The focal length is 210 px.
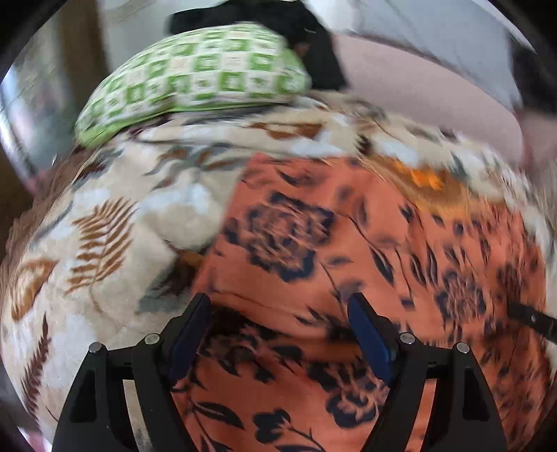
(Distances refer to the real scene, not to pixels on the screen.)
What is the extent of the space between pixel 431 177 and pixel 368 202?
0.158 m

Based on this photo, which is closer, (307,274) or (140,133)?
(307,274)

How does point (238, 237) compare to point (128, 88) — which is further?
point (128, 88)

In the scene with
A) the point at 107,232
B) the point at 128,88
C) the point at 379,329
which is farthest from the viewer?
the point at 128,88

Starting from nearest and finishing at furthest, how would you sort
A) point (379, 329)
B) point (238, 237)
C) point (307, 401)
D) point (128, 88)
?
point (379, 329) < point (307, 401) < point (238, 237) < point (128, 88)

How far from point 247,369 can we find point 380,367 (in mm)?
87

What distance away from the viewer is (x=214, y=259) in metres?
0.146

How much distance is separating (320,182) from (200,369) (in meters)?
0.180

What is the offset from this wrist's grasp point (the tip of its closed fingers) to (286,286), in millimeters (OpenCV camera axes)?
(6, -4, 7)

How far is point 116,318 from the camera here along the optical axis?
13.3 cm

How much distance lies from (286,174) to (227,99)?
0.232 metres

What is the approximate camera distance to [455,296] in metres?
0.131

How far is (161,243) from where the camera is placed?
0.578 feet

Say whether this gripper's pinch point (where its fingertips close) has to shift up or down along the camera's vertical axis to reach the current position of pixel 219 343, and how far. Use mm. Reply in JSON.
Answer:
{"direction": "down", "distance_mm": 32}

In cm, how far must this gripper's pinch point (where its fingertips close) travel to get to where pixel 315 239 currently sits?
5.0

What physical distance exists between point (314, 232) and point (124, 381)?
19.1 cm

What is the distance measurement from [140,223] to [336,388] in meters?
0.234

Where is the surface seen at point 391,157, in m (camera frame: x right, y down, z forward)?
(0.163, -0.118, 0.260)

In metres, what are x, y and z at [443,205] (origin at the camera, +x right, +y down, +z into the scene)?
(0.213, -0.044, 0.212)

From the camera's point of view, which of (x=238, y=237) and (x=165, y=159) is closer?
(x=238, y=237)

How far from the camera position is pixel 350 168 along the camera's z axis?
0.206m

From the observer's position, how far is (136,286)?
15.6 cm

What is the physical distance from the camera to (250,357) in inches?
4.71

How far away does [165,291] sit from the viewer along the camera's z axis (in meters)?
0.156

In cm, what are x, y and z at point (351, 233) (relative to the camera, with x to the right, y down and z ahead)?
(5.7, -0.4, 15.9)

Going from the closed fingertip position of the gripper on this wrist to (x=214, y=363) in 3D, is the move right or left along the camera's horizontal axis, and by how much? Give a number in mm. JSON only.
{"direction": "left", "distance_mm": 41}

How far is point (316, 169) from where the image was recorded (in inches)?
8.02
